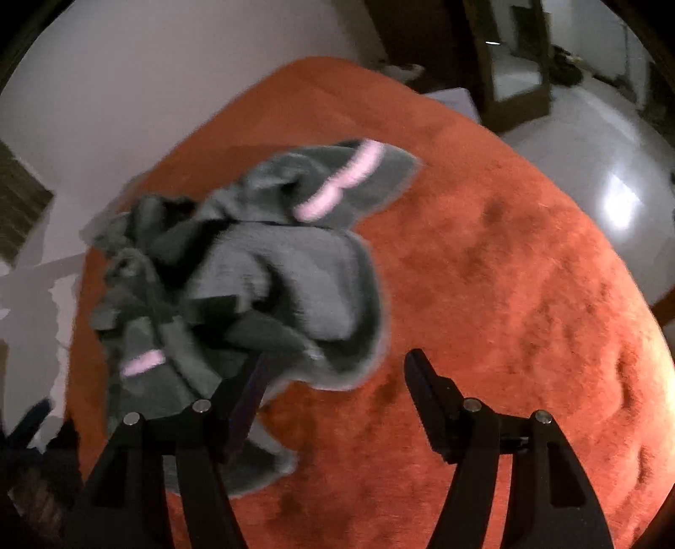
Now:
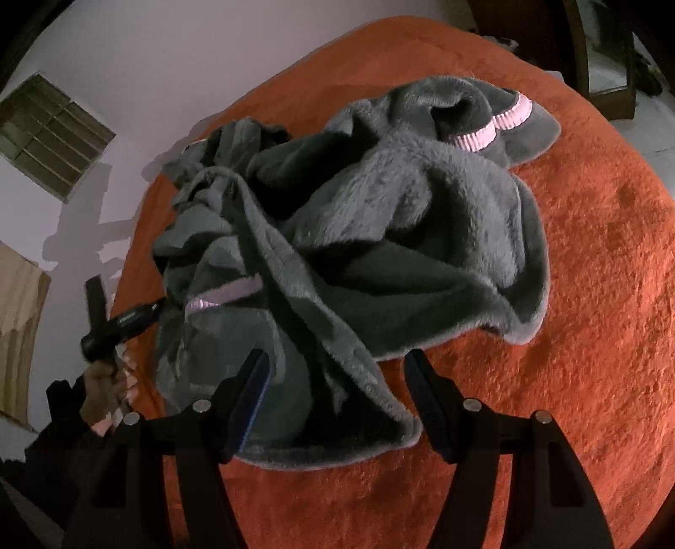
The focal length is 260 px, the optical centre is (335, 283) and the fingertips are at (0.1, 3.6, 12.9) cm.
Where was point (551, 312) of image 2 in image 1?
[394, 351]
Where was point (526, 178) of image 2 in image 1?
[377, 227]
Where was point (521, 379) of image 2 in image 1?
[373, 415]
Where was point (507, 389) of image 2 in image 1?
[361, 424]
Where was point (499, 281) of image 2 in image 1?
[332, 335]
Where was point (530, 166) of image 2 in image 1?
[385, 211]
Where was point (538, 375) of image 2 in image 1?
[387, 410]
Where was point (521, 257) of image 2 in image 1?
[358, 308]
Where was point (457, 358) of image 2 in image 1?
[314, 400]
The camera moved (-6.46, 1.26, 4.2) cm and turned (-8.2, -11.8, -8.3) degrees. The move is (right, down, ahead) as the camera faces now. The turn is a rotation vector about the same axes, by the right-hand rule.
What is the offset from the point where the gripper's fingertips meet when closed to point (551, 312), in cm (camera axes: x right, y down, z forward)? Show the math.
In image 1: (394, 351)
Lens distortion: too large to triangulate
Depth: about 11.9 cm
Right of the camera: about 13.4 cm
Down from the camera: about 1.8 cm
From the fingertips = (right, down, depth) - fingertips = (13.4, 1.8, 11.9) - (0.1, 3.6, 12.9) = (13.3, -1.8, -1.0) cm
Between the fingers? no
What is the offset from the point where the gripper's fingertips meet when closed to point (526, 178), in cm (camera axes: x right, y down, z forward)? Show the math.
In image 1: (377, 227)
Lens distortion: too large to triangulate
Depth: about 15.5 cm
Right of the camera: about 15.3 cm
Down from the camera: about -8.4 cm
From the fingertips = (right, down, depth) - fingertips = (15.3, -8.4, 15.5) - (0.1, 3.6, 12.9) = (15.2, -12.0, 2.6) cm
Between the fingers? no
